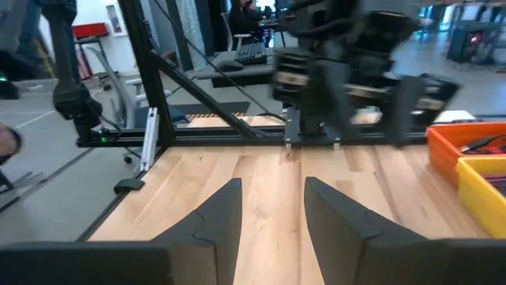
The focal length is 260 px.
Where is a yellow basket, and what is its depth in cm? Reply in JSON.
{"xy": [484, 201], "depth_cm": 33.1}
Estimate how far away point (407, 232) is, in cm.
6.3
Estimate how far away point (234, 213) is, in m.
0.079
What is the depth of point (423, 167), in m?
0.480
